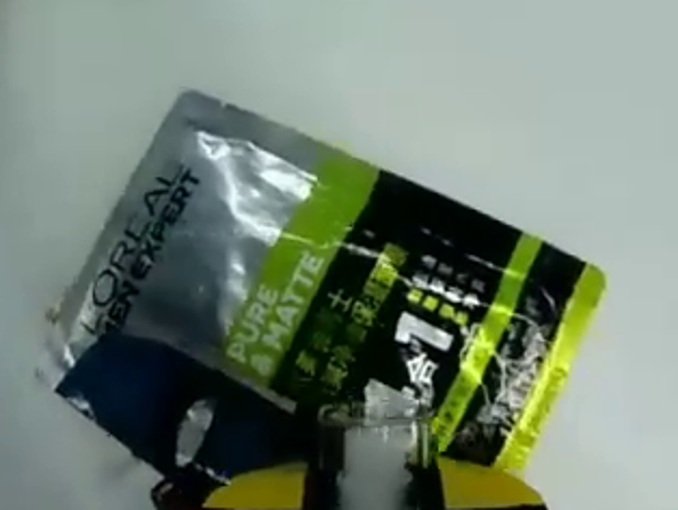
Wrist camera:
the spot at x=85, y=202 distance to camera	15.9 centimetres
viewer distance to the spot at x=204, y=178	14.7 centimetres
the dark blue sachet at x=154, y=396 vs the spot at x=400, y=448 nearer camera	The spot at x=400, y=448
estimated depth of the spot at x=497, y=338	12.4 centimetres
